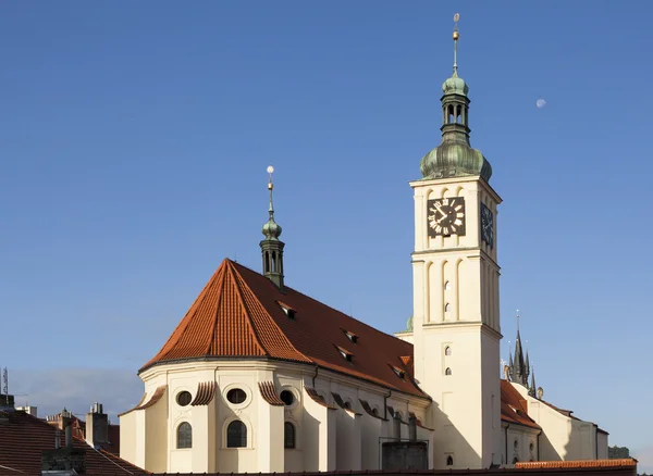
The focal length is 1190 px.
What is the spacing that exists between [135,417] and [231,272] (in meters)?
8.95

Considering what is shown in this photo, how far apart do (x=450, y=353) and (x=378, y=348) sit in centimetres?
452

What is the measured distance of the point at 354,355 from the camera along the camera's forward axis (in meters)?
66.2

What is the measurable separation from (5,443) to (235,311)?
23.5 metres

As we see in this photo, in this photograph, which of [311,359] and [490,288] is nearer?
[311,359]

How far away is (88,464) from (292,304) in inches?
1166

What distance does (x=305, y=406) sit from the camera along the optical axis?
55.8 m

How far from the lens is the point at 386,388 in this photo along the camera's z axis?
65750 millimetres

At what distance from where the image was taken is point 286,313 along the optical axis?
6138 cm

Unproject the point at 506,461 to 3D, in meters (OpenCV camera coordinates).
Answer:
(11.88, 14.75, 78.69)

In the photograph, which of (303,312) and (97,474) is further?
(303,312)

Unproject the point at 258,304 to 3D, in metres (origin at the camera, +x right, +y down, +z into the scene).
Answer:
(-3.31, 3.26, 58.16)

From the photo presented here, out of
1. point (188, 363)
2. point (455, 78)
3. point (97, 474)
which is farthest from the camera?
point (455, 78)

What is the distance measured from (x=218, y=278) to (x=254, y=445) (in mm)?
9395

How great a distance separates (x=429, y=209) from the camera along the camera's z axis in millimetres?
73000

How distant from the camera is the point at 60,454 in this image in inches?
1185

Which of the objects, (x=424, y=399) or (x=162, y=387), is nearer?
(x=162, y=387)

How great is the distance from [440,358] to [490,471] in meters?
46.6

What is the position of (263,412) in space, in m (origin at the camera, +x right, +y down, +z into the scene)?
(-2.81, 7.85, 53.66)

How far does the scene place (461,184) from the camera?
237 feet

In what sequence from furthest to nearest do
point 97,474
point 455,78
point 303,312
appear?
point 455,78 → point 303,312 → point 97,474

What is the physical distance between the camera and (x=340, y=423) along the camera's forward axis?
58156mm

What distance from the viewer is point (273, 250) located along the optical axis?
67.1 meters
